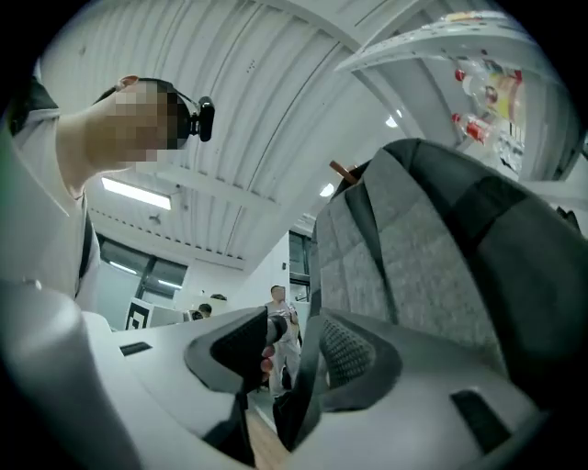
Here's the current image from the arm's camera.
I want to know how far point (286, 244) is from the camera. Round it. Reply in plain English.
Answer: Seen from the camera, point (286, 244) lies at a depth of 413 cm.
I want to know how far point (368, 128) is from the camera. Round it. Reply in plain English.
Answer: Seen from the camera, point (368, 128) lies at a depth of 107 cm.
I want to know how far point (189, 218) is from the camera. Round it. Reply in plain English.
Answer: Seen from the camera, point (189, 218) lies at a depth of 199 cm.
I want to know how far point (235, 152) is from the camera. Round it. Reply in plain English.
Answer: Seen from the camera, point (235, 152) lies at a depth of 129 cm.
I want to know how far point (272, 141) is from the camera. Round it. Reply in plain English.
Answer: Seen from the camera, point (272, 141) lies at a depth of 124 cm.
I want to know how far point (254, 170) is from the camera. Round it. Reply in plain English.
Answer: Seen from the camera, point (254, 170) lies at a depth of 148 cm.
